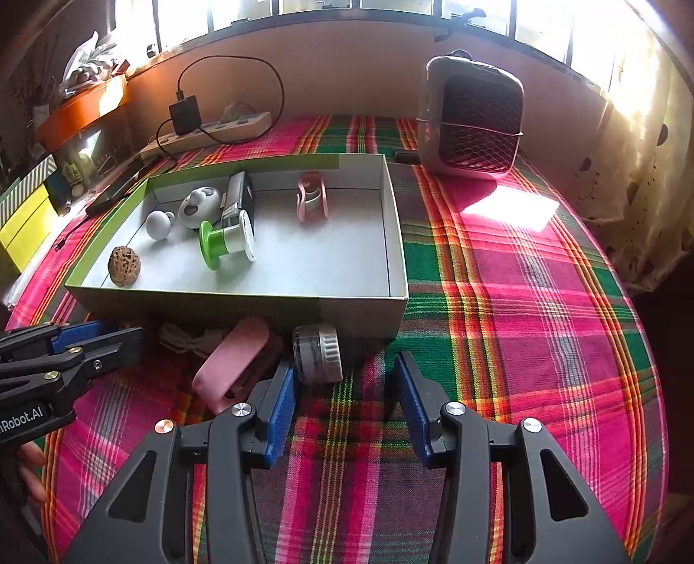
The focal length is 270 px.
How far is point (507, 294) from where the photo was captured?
0.152m

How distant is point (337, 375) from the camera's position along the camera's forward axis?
10.6 cm

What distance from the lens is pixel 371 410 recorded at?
113 mm

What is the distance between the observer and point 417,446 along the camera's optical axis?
7.3 cm

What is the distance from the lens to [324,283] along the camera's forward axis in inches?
6.23

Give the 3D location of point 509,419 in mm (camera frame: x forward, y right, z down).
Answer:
(104, 83, 64)

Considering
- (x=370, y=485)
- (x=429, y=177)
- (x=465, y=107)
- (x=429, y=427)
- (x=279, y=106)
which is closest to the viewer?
(x=429, y=427)

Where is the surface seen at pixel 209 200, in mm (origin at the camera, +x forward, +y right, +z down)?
(191, -112, -75)

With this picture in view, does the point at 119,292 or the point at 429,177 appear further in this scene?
the point at 429,177

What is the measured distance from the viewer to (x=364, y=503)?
0.086m

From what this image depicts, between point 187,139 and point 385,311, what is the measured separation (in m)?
0.439

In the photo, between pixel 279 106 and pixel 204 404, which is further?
pixel 279 106

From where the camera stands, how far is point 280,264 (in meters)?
0.169

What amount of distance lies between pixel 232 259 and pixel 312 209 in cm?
6.8

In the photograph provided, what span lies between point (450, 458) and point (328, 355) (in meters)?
0.061

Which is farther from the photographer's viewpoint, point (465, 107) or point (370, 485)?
point (465, 107)

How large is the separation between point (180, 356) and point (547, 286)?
25.0 cm

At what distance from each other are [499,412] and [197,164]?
406 millimetres

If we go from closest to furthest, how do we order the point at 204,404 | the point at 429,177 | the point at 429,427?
1. the point at 429,427
2. the point at 204,404
3. the point at 429,177

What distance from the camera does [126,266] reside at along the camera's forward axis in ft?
0.479

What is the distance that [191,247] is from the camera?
0.182 m

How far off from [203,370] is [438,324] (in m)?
0.121

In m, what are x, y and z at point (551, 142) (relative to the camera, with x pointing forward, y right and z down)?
(0.360, 0.427, -0.308)
